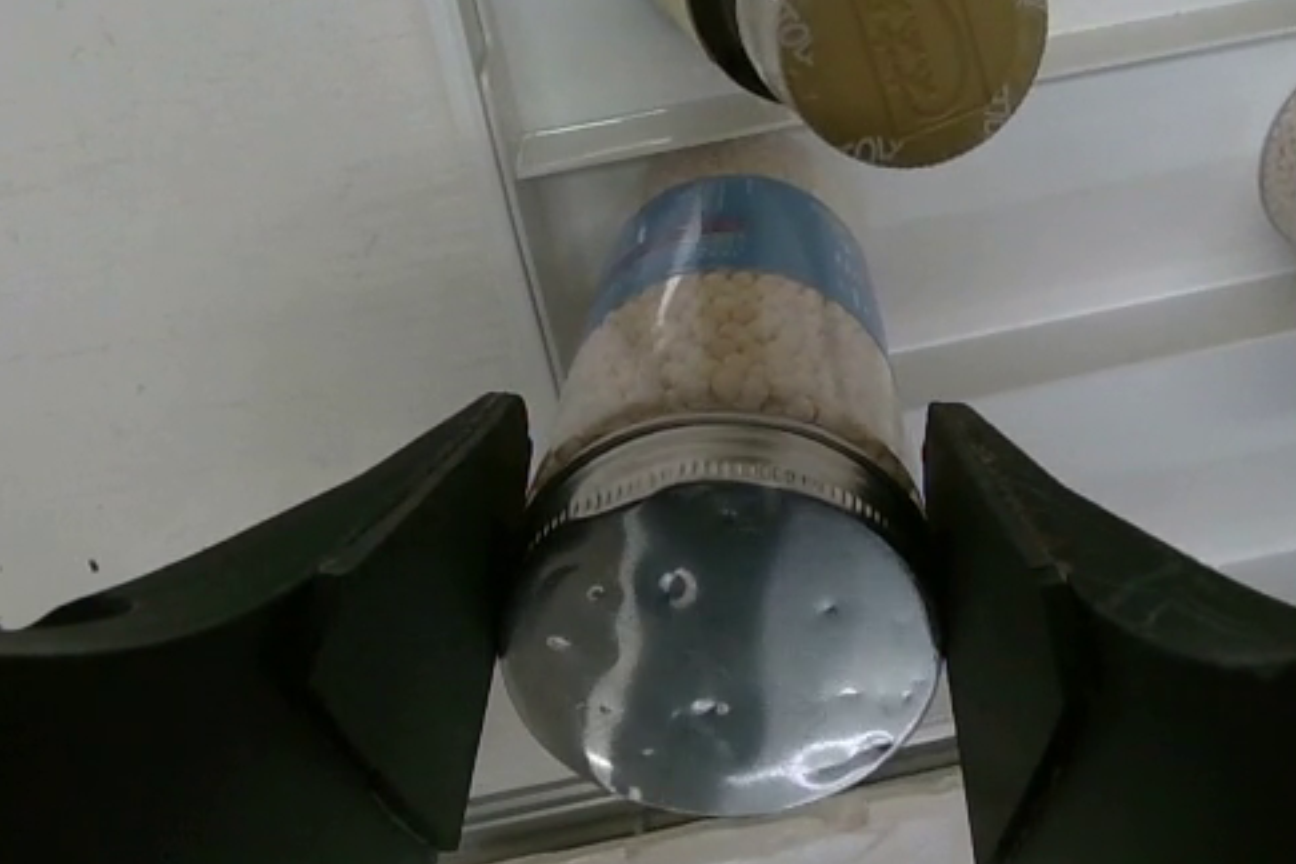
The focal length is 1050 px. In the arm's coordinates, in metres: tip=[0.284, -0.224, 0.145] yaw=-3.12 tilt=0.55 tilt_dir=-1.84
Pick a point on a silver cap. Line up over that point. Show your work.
Silver cap: pixel (718, 641)
Where the gripper would land: (723, 423)
Gap right in the picture ≈ -0.005 m
Gap up in the picture ≈ -0.012 m
Picture right, in the arm's axes = (cos(yaw), sin(yaw)) = (cos(-3.12), sin(-3.12)) = (-1.000, -0.022)
Picture up, in the arm's axes = (-sin(yaw), cos(yaw)) = (0.022, -1.000)
Move = gap right × picture right + gap up × picture up = -0.005 × (-1.000, -0.022) + (-0.012) × (0.022, -1.000) = (0.005, 0.012) m
Target = tip + move = (0.284, -0.224) + (0.005, 0.012) = (0.289, -0.212) m
Length of the move = √(0.005² + 0.012²) = 0.013 m
Lined up already (within 0.02 m)? 0.013 < 0.02, so yes
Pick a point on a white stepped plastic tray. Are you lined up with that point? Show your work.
White stepped plastic tray: pixel (1086, 281)
Where the gripper would land: (723, 423)
Gap right in the picture ≈ 0.117 m
Gap up in the picture ≈ -0.029 m (measured parallel to the ground, though from here the point appears above the landing spot)
Picture right, in the arm's axes = (cos(yaw), sin(yaw)) = (cos(-3.12), sin(-3.12)) = (-1.000, -0.022)
Picture up, in the arm's axes = (-sin(yaw), cos(yaw)) = (0.022, -1.000)
Move = gap right × picture right + gap up × picture up = 0.117 × (-1.000, -0.022) + (-0.029) × (0.022, -1.000) = (-0.118, 0.026) m
Target = tip + move = (0.284, -0.224) + (-0.118, 0.026) = (0.166, -0.198) m
Length of the move = √((-0.118)² + 0.026²) = 0.121 m
Lined up (within 0.02 m)? 0.121 ≥ 0.02, so no
